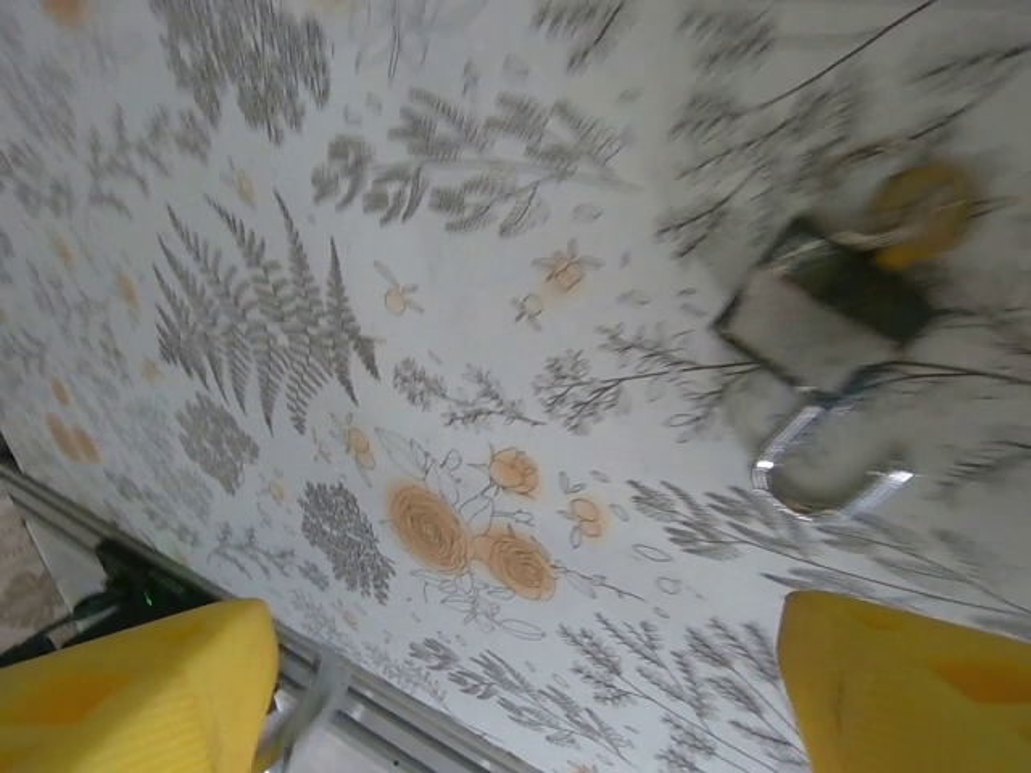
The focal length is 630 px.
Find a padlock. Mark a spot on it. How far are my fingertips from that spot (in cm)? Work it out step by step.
Where the fingertips would meet: pixel (528, 625), depth ~ 9.3 cm
Padlock: pixel (828, 310), depth ~ 11.7 cm
Ahead = object depth - fingertip depth = 11.7 - 9.3 = 2.4 cm
Right of the fingertips ~ 5.7 cm
Down from the fingertips ~ -5.0 cm
Distance = sqrt(ahead**2 + right**2 + down**2) = sqrt(2.4**2 + 5.7**2 + (-5.0)**2) = 8.0 cm
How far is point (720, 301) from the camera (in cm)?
14.1
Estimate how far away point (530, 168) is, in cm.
15.4
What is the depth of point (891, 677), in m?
0.07
